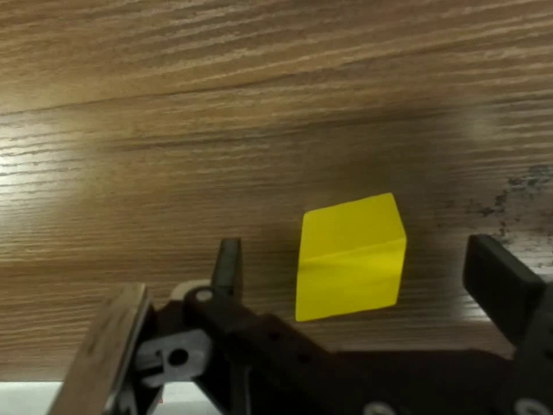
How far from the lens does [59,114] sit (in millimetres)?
206

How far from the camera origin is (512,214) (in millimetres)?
201

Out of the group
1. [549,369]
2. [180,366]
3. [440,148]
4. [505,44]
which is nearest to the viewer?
[549,369]

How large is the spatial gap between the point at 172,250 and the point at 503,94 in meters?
0.179

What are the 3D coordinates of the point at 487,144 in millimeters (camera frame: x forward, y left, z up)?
(187, -94, 28)

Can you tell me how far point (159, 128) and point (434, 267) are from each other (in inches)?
6.13

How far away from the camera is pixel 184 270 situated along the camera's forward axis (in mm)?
242

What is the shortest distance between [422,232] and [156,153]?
5.45 inches

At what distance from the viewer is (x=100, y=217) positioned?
232 mm

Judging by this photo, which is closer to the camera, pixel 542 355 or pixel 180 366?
pixel 542 355

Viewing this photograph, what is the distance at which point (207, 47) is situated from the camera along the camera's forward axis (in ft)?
0.599

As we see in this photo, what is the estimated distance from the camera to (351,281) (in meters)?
0.191

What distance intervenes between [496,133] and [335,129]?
0.229ft

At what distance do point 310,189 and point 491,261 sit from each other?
0.091 metres

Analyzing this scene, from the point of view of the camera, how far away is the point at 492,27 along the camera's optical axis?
16.5cm

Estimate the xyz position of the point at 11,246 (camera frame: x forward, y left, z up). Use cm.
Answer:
(24.9, 15.5, -2.3)

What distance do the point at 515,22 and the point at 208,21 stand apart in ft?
0.401

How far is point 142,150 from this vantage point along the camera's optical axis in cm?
21.0

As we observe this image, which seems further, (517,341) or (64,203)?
(64,203)

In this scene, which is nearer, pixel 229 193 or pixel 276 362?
pixel 276 362

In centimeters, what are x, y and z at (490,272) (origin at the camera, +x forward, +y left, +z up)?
(14.3, -7.3, -2.2)

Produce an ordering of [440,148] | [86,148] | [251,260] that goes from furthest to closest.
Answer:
[251,260] > [86,148] > [440,148]

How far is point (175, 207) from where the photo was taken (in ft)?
0.732
